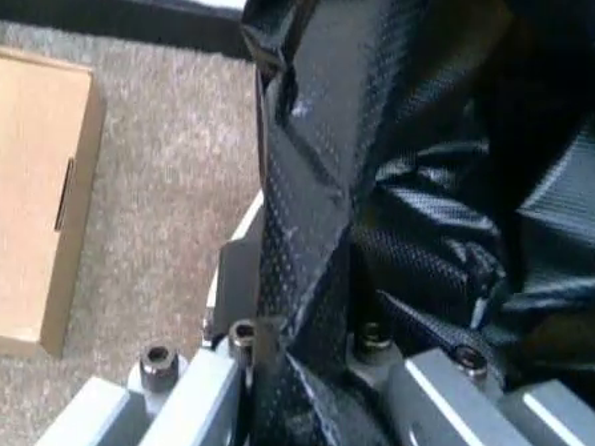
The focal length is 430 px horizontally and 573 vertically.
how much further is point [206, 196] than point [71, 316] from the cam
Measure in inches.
Around 3.0 inches.
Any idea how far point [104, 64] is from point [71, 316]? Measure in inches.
Around 8.2 inches.
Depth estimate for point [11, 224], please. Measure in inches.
Around 11.9 inches.
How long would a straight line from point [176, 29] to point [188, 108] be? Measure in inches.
Around 2.5 inches.
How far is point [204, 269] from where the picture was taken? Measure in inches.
Around 15.6 inches.
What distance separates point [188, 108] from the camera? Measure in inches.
Around 17.6 inches.
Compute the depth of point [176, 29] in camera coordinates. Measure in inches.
Around 17.7 inches.
